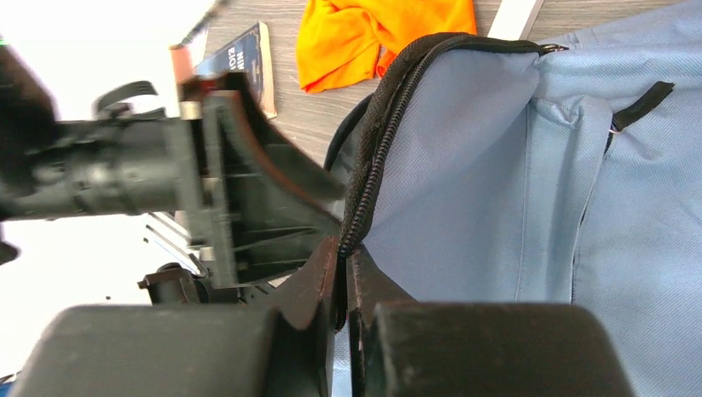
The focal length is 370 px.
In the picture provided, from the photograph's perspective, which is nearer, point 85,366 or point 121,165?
point 85,366

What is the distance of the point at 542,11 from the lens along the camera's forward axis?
33.4 cm

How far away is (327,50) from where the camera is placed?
0.470m

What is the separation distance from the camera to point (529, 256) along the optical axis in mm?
304

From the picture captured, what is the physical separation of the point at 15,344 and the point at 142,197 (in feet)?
2.288

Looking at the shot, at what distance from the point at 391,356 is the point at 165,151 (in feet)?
0.636

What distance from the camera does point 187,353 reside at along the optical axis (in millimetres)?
31

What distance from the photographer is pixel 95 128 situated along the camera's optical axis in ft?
0.628

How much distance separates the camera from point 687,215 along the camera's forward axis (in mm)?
252

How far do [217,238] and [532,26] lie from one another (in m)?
0.332

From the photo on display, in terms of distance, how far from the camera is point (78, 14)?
0.563 meters

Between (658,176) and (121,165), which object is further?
(658,176)

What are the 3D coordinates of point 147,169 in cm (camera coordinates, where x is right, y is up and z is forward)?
(-10.6, 1.5, 19.1)

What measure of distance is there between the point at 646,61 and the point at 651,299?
0.167 meters

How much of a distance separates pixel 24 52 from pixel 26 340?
0.495 meters

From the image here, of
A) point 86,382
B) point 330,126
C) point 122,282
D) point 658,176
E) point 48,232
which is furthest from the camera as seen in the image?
point 122,282

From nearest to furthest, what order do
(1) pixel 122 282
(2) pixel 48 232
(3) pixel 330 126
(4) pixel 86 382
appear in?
(4) pixel 86 382, (3) pixel 330 126, (2) pixel 48 232, (1) pixel 122 282

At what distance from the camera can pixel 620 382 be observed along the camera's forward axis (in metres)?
0.031

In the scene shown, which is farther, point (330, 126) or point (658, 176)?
point (330, 126)

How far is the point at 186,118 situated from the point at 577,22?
0.331 m

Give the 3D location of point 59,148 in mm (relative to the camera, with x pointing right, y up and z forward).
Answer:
(-146, 25, 182)

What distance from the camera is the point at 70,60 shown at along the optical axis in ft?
1.873

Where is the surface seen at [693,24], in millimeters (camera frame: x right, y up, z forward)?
(231, 117, 249)
